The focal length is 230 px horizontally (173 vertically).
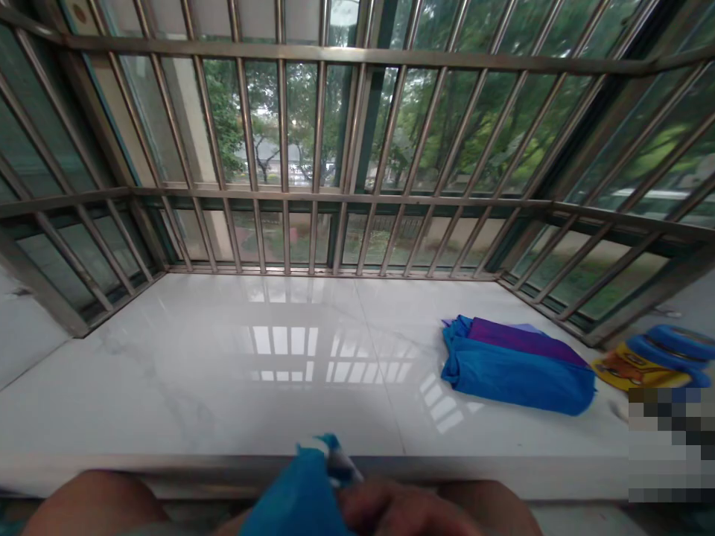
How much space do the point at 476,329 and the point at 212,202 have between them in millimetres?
971

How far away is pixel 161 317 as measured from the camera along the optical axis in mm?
899

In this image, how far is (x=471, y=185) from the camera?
800mm

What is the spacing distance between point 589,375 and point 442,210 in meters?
0.654

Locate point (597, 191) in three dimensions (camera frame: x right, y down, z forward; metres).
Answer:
(0.693, -0.304, 0.805)

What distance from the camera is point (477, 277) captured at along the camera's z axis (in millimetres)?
1130

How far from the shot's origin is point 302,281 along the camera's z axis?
0.996 m

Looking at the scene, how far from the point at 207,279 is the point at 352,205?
716 millimetres

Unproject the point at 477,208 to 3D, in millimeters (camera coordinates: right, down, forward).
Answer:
(404, -276, 875)

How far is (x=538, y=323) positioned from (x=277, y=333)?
114.6 cm

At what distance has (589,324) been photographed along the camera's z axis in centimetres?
86.3

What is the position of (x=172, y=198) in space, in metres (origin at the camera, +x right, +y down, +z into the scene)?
(-0.661, -0.330, 0.712)

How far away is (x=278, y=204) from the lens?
830mm

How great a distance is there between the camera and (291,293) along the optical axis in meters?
1.050

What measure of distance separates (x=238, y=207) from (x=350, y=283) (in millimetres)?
614

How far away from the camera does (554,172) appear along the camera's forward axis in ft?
3.020

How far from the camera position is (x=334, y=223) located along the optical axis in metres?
0.879
